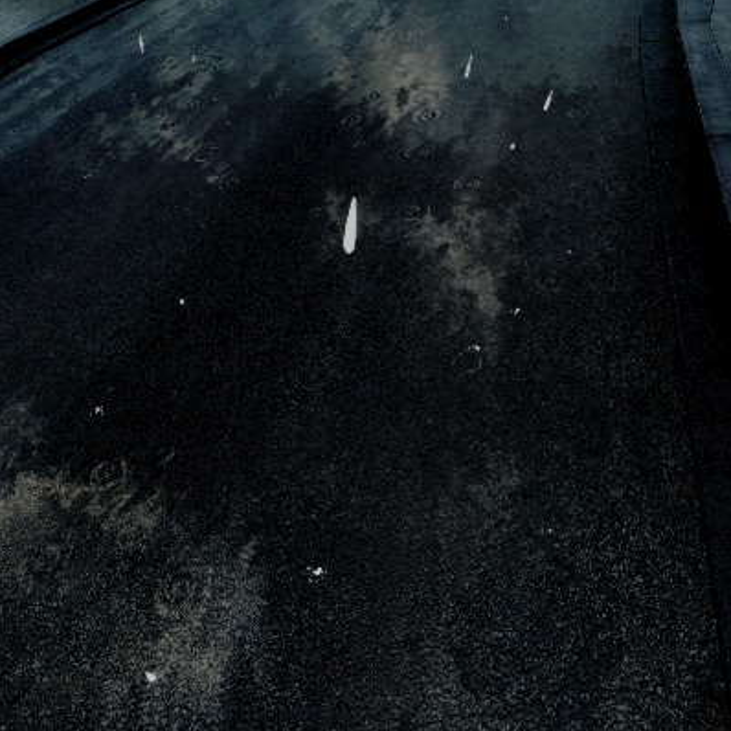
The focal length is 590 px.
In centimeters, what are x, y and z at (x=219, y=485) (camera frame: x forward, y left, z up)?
(375, 84, -69)

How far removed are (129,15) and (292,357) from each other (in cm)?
1109

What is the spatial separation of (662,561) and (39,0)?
16139 mm

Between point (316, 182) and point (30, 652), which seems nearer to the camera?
point (30, 652)

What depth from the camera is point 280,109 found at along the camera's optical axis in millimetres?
7200

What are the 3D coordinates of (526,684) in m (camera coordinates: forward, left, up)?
(2.65, -0.71, -1.36)

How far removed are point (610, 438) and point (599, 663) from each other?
1.14m

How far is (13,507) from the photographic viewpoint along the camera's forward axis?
4.05m

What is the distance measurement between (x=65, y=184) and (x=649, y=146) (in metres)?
6.38

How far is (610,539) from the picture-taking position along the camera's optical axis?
115 inches

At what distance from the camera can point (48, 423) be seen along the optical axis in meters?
4.48

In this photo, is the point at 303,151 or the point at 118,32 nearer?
the point at 303,151

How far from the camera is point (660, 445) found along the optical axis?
3.14 m

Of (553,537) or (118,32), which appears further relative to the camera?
(118,32)

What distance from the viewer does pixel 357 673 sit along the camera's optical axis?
9.46 ft

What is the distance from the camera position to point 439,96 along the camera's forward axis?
6500mm

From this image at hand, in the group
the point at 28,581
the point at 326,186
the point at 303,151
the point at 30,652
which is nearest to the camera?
the point at 30,652

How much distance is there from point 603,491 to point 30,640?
10.00ft

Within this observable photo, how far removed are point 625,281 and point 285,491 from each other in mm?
2661

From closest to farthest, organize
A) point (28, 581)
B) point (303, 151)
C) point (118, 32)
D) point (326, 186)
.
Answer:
point (28, 581)
point (326, 186)
point (303, 151)
point (118, 32)

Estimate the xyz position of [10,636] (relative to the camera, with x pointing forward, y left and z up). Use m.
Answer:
(3.49, 1.79, -1.36)

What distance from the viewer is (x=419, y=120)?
6.22m

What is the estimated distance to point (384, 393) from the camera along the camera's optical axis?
3.87 metres
